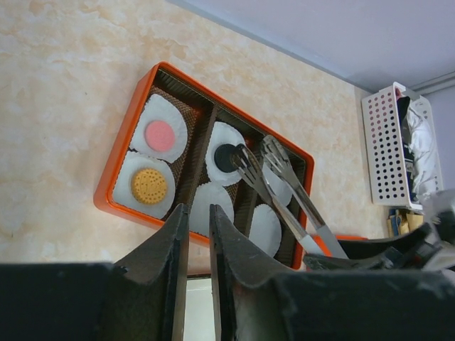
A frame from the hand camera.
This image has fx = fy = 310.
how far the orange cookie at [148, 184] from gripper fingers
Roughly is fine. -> 26 centimeters
